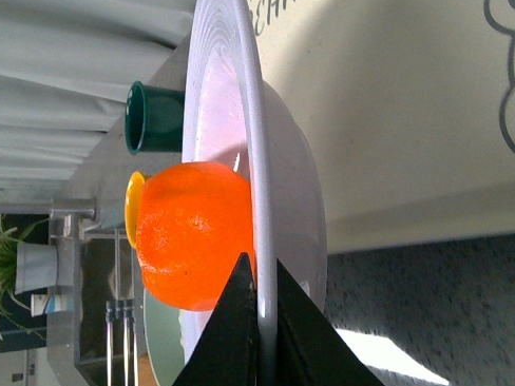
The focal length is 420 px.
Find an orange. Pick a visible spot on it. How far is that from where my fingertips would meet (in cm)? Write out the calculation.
Where the fingertips would meet: pixel (244, 264), depth ≈ 10.0 cm
Orange: pixel (195, 220), depth ≈ 16.1 cm
Forward = object depth - fingertip depth = 16.1 - 10.0 = 6.1 cm
Right of the fingertips ≈ -1.4 cm
Down from the fingertips ≈ -0.3 cm
Straight-line distance = sqrt(forward^2 + right^2 + down^2) = sqrt(6.1^2 + (-1.4)^2 + (-0.3)^2) = 6.3 cm
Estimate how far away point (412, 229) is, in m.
0.202
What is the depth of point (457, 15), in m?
0.189
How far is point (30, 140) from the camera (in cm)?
86.8
